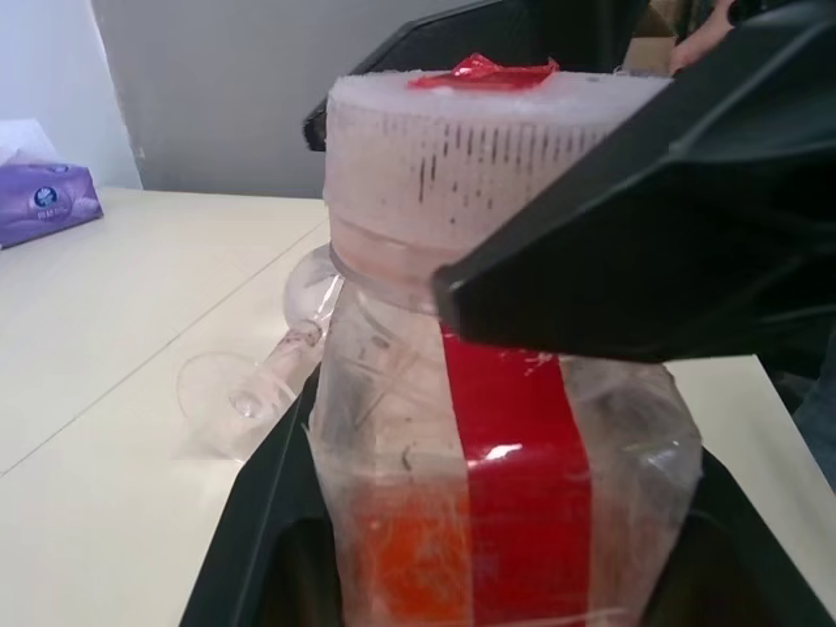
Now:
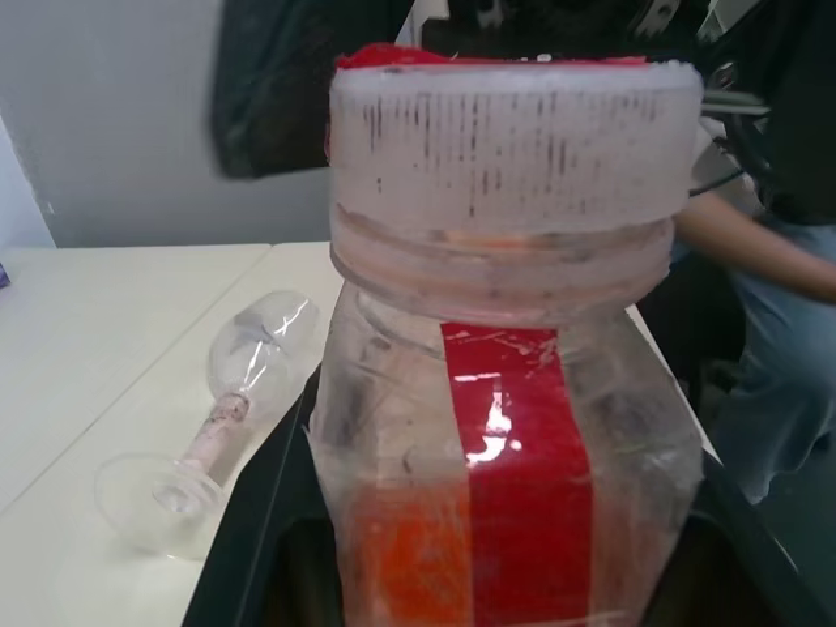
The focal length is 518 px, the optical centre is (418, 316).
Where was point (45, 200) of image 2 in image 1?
[137, 145]
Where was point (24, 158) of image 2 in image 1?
[123, 103]
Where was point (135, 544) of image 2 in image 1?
[208, 442]
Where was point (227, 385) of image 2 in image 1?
[303, 313]
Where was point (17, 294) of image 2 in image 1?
[107, 225]
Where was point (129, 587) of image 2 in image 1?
[202, 478]
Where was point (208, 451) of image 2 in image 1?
[282, 366]
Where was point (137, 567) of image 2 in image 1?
[210, 462]
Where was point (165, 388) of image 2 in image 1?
[239, 316]
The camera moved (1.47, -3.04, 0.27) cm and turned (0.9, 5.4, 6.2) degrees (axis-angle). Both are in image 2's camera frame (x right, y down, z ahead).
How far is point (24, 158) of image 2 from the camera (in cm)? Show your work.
Same point in image 1: (123, 103)
Lens distortion: small
Without the rotation = (123, 103) rotated by (-0.9, -5.4, -6.2) degrees = (34, 137)
Shift in y = 137 - 158 = -21 px
Pixels from centre = 137 - 316 = -179 px
Depth = (focal length × move down - pixels from centre × move ahead) / shift = (518 × (-3.04) - (-179) × 0.27) / (-21) = (-1574.72 - (-48.33)) / (-21) = -1526.39 / (-21) = 72.7 cm
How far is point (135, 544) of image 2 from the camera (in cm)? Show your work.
Same point in image 1: (208, 442)
Lens distortion: small
Without the rotation = (208, 442) rotated by (-0.9, -5.4, -6.2) degrees = (164, 482)
Shift in y = 482 - 544 = -62 px
Pixels from centre = 482 - 316 = 166 px
Depth = (focal length × move down - pixels from centre × move ahead) / shift = (518 × (-3.04) - 166 × 0.27) / (-62) = (-1574.72 - 44.82) / (-62) = -1619.54 / (-62) = 26.1 cm
